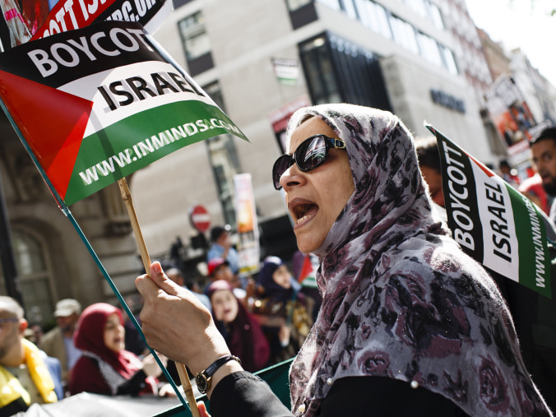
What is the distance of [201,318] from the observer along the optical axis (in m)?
1.54

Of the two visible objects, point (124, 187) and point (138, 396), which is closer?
point (124, 187)

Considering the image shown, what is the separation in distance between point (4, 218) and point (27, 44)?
15.8 ft

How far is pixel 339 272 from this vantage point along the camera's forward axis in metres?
1.66

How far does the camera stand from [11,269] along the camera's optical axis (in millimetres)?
5736

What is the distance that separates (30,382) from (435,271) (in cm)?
351

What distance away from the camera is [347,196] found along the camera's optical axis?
1786mm

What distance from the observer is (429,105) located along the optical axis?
27.6 m

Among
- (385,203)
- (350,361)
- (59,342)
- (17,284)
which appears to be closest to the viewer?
(350,361)

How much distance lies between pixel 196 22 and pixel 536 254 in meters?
23.5

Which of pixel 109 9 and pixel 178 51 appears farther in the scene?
pixel 178 51

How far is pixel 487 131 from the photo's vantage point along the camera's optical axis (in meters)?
39.4

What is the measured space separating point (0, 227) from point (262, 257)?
1466 centimetres

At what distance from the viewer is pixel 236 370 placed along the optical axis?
148 centimetres

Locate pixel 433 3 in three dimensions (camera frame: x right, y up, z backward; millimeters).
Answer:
(10315, 13631, -36833)

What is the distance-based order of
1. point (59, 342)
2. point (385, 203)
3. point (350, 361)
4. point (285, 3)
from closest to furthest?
point (350, 361) → point (385, 203) → point (59, 342) → point (285, 3)

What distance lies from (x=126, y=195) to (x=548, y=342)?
1649 millimetres

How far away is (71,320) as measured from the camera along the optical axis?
7.51 m

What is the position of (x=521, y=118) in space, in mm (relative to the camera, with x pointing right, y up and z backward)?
(4652, 1726, -10593)

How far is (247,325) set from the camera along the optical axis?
5.81 metres

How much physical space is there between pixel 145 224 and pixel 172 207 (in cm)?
188

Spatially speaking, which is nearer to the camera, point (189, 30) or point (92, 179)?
point (92, 179)

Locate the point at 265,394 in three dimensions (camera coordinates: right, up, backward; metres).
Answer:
(-0.03, -0.48, -1.41)
